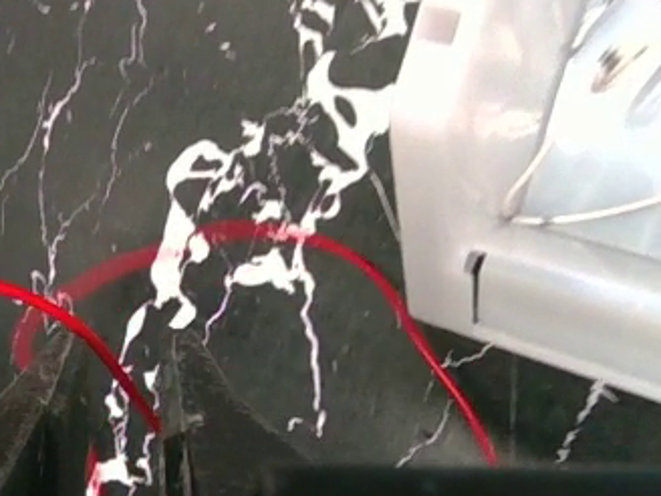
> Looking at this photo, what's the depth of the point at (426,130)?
around 6 inches
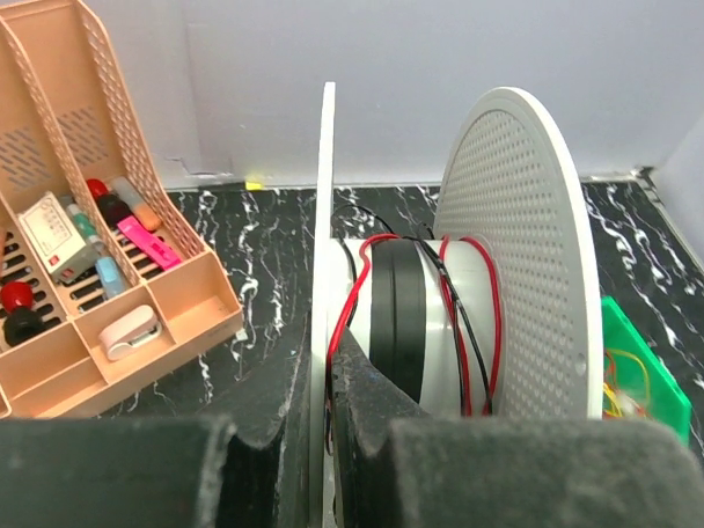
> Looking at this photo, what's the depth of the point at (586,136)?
around 32 inches
